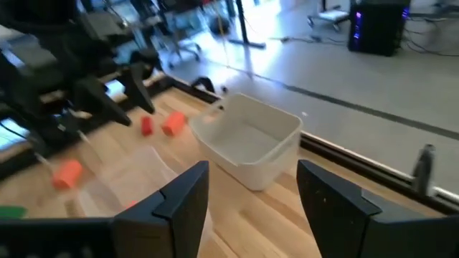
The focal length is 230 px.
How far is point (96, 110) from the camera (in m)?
0.299
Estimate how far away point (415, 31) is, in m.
2.636
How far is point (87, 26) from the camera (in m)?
0.275
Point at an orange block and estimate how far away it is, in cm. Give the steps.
Position in the image: (66, 178)
Opposite edges: (60, 188), (74, 160)
Apparent span = sqrt((74 - 60)^2 + (188 - 160)^2) = 31 px
True span ≈ 6.5 cm
Depth = focal length * true span / apparent span = 230 * 6.5 / 31 = 48.2 cm
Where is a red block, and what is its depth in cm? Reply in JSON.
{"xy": [147, 122], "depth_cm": 62.6}
